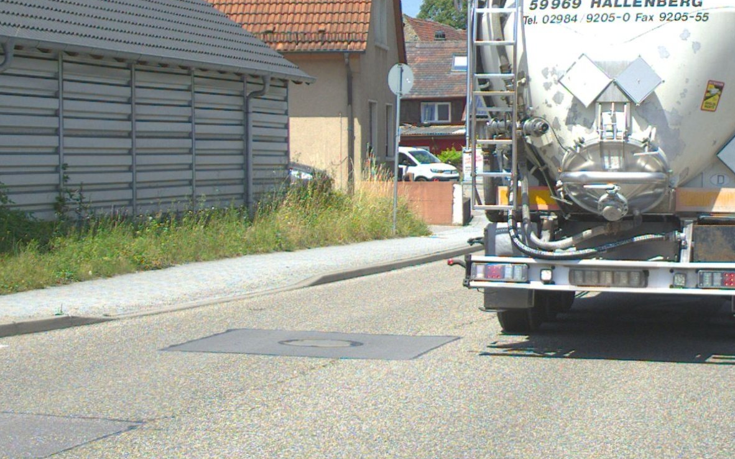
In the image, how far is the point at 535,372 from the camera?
16293 millimetres

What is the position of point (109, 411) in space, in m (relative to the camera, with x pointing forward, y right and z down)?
(13.21, -1.60, 1.12)

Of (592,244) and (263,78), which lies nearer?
(592,244)

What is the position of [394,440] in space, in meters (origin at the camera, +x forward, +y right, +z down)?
(12.17, 0.15, 1.20)

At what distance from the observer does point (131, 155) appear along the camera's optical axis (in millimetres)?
30708

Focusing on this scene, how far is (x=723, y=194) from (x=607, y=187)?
135cm

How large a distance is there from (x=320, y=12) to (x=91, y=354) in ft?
108

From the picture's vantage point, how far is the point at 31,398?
13909 mm

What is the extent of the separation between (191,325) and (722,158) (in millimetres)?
5648

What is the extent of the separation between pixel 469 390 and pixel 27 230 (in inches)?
488

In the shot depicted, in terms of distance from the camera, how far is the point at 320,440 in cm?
1214

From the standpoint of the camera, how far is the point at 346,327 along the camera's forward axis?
2018 centimetres

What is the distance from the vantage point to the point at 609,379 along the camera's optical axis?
1587 centimetres

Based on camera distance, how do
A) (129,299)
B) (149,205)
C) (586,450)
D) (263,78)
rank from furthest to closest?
(263,78), (149,205), (129,299), (586,450)

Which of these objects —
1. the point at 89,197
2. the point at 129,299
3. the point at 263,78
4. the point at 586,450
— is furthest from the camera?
the point at 263,78

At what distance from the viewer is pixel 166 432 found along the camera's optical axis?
40.7ft

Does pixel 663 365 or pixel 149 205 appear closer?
pixel 663 365

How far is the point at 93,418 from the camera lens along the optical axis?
42.7 feet

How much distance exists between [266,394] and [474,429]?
6.73ft

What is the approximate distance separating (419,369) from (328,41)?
32.8 m

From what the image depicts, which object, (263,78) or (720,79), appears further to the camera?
(263,78)

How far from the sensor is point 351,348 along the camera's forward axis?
18020 millimetres

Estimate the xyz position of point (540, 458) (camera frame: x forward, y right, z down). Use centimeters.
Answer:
(1167, 95, 124)
